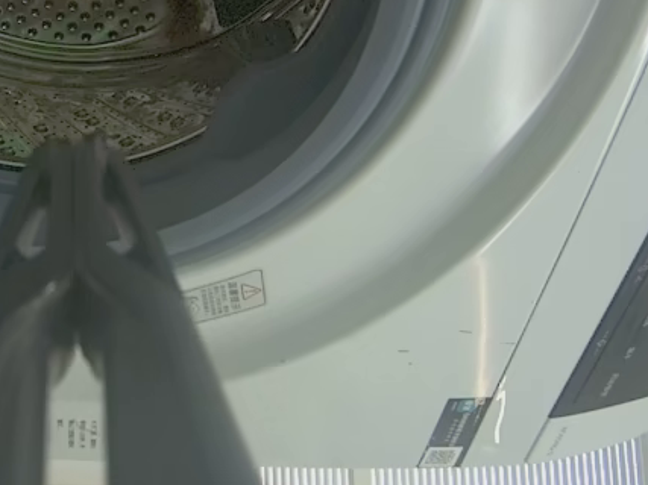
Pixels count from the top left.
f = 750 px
Checking: how far is point (404, 437) from my camera right now? In mm, please. Number only. Answer: 483
Which lies at a shorter distance from the camera: point (600, 352) or point (331, 270)? Answer: point (331, 270)
Give me the direct distance from point (331, 270) to point (486, 453). In mm, please. Number only. Answer: 172
Camera distance of point (560, 258)? In mm, please. Number only. Answer: 408
